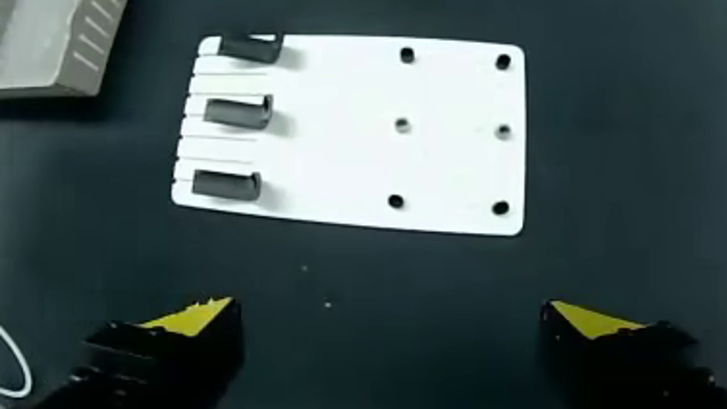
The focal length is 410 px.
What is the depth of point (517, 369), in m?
0.288
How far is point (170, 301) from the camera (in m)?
0.315
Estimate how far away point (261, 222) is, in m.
0.324
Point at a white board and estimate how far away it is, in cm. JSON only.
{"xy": [369, 130], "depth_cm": 32.6}
